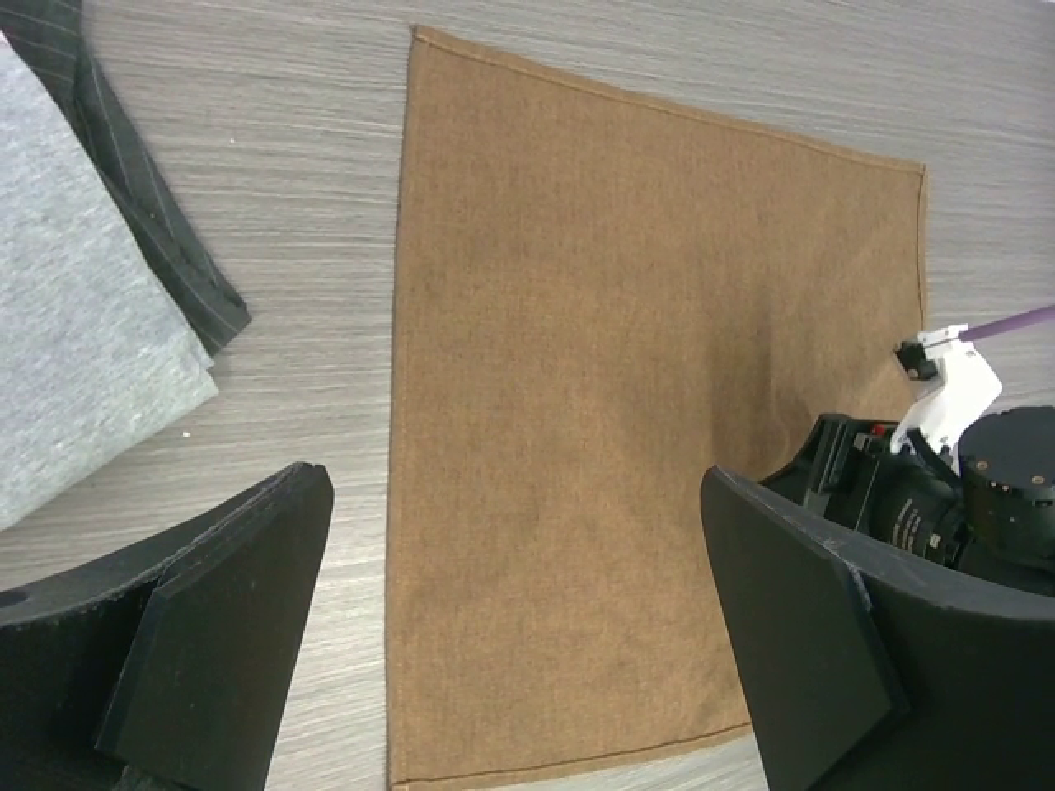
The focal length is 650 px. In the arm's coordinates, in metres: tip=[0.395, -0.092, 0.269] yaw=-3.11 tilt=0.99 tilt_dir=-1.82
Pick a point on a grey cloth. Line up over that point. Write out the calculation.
Grey cloth: at (104, 363)
Going straight down, the gripper lands at: (350, 452)
Error right in the picture ~ -0.118 m
Error up in the picture ~ 0.042 m
Picture right, in the arm's axes = (cos(yaw), sin(yaw)) = (cos(-3.11), sin(-3.11)) = (-1.000, -0.032)
Picture up, in the arm's axes = (-sin(yaw), cos(yaw)) = (0.032, -1.000)
Move = error right * picture right + error up * picture up = -0.118 * (-1.000, -0.032) + 0.042 * (0.032, -1.000) = (0.119, -0.038) m
Goal = tip + move = (0.395, -0.092) + (0.119, -0.038) = (0.514, -0.130) m
Distance to move = sqrt(0.119**2 + (-0.038)**2) = 0.125 m
Lined up to begin with (within 0.02 m)? 0.125 >= 0.02, so no
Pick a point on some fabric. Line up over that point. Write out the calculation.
Fabric: at (643, 284)
Going straight down, the gripper lands at: (350, 452)
Error right in the picture ~ 0.201 m
Error up in the picture ~ 0.118 m
Picture right, in the arm's axes = (cos(yaw), sin(yaw)) = (cos(-3.11), sin(-3.11)) = (-1.000, -0.032)
Picture up, in the arm's axes = (-sin(yaw), cos(yaw)) = (0.032, -1.000)
Move = error right * picture right + error up * picture up = 0.201 * (-1.000, -0.032) + 0.118 * (0.032, -1.000) = (-0.197, -0.124) m
Goal = tip + move = (0.395, -0.092) + (-0.197, -0.124) = (0.198, -0.216) m
Distance to move = sqrt((-0.197)**2 + (-0.124)**2) = 0.233 m
Lined up to begin with (within 0.02 m)? 0.233 >= 0.02, so no
